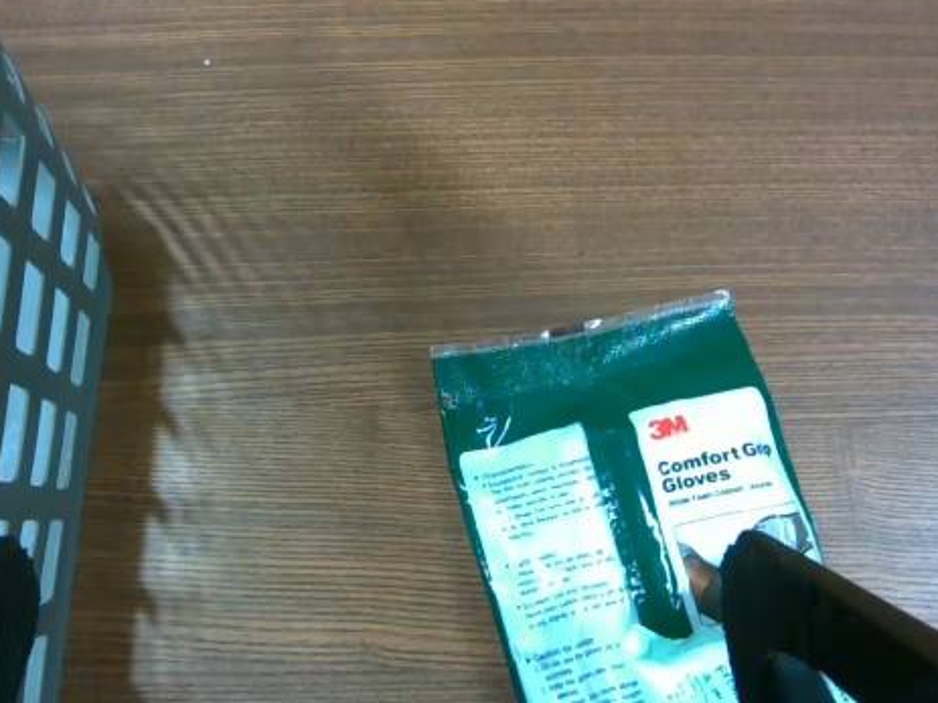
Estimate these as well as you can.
Measured along the approach axis, the fingertips are short of the package by 14.3 centimeters.
For the fingers to line up with the package, the hand should shift 9.4 centimeters right.
